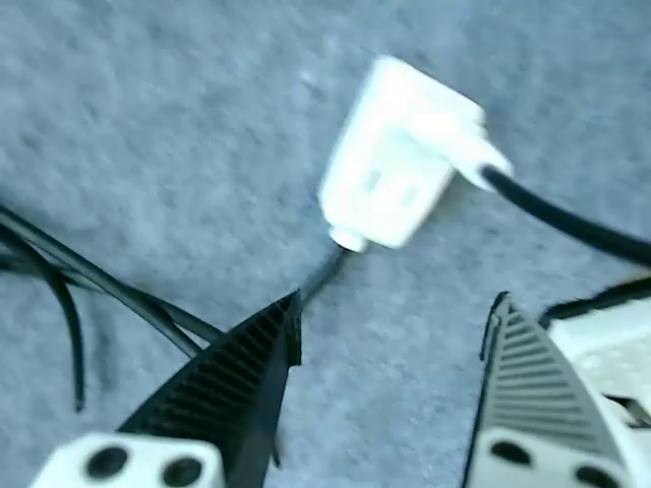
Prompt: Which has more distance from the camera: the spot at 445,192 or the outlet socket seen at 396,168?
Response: The spot at 445,192 is the farther one.

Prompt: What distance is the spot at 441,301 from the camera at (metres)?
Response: 0.178 metres.

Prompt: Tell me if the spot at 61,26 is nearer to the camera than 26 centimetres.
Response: yes

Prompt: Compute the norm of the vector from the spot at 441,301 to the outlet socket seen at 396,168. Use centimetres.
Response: About 6.8 centimetres, straight-line.

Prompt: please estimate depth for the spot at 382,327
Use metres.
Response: Depth: 0.183 metres.

